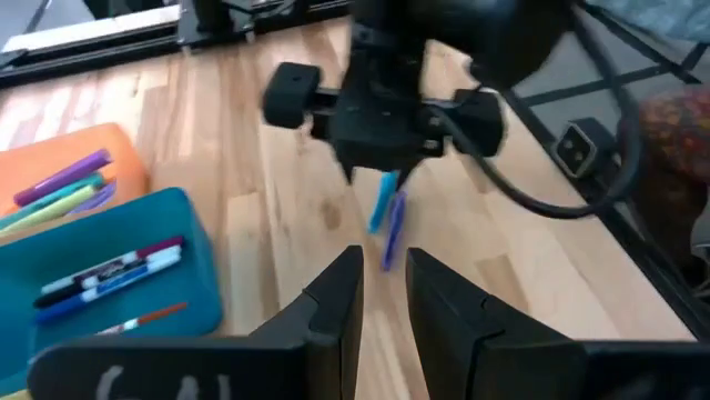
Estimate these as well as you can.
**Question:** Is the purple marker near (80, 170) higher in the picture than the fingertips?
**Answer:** yes

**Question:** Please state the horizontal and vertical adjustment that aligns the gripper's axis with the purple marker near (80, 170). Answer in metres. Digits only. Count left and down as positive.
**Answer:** [0.33, 0.05]

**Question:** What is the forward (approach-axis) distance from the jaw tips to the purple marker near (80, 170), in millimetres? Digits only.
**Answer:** 296

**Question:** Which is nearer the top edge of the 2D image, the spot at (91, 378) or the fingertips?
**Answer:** the fingertips

